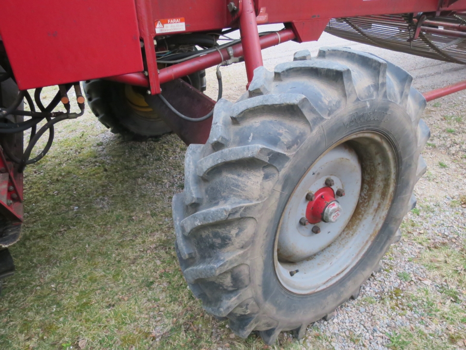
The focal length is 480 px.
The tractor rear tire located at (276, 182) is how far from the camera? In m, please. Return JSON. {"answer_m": 1.55}
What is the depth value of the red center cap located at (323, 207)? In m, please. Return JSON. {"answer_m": 1.88}
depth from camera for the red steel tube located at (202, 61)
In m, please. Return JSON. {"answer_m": 2.17}
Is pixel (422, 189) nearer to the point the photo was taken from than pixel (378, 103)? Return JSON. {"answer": false}
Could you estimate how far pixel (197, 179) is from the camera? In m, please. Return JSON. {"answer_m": 1.64}
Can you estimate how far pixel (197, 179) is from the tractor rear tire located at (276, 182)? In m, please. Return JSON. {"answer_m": 0.27}
